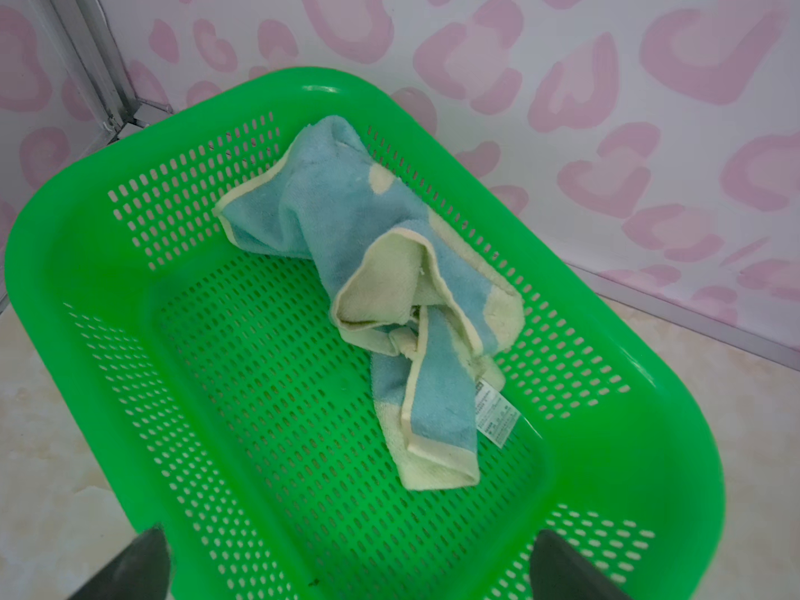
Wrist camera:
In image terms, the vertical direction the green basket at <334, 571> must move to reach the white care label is up.
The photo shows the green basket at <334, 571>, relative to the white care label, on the left.
